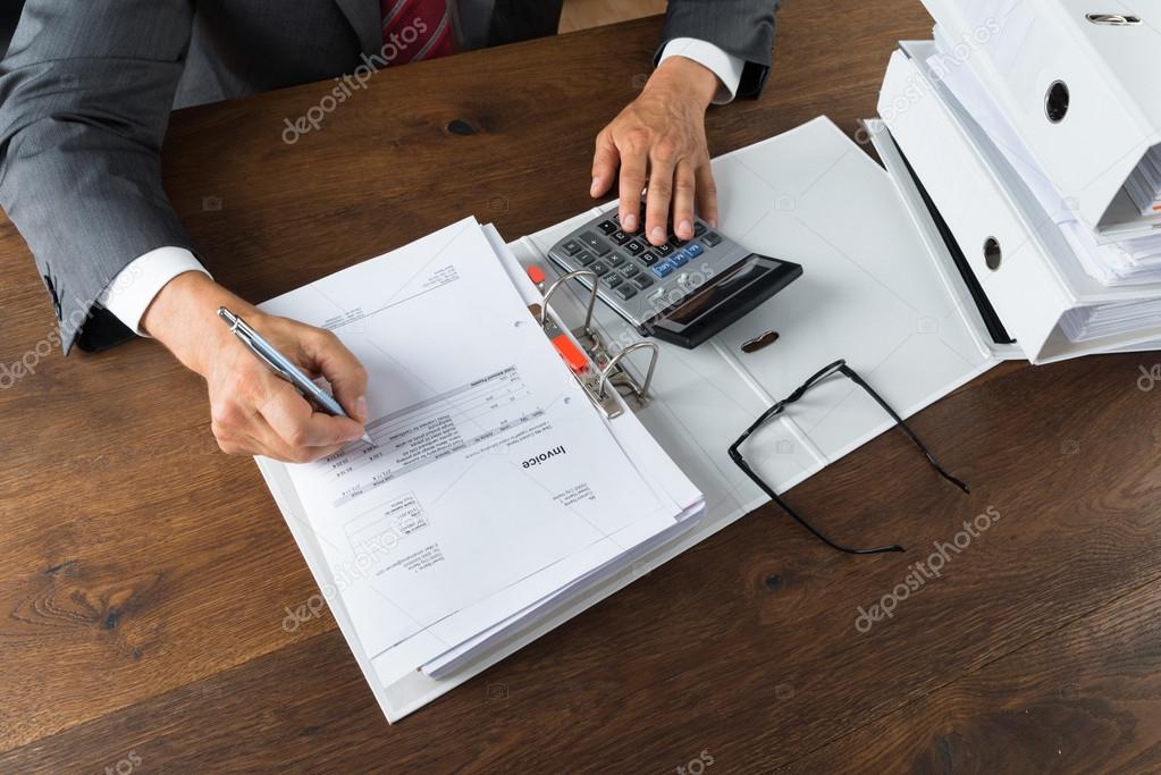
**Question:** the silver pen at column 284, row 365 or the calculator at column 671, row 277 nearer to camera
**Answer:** the silver pen

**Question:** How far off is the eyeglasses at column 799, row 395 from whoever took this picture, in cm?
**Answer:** 78.6 centimetres

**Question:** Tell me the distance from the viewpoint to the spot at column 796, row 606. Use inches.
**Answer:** 27.9 inches

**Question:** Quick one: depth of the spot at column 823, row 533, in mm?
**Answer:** 736 millimetres

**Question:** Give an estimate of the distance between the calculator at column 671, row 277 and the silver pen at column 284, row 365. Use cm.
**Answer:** 28.5 centimetres

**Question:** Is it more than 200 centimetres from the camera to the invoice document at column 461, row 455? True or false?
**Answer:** false

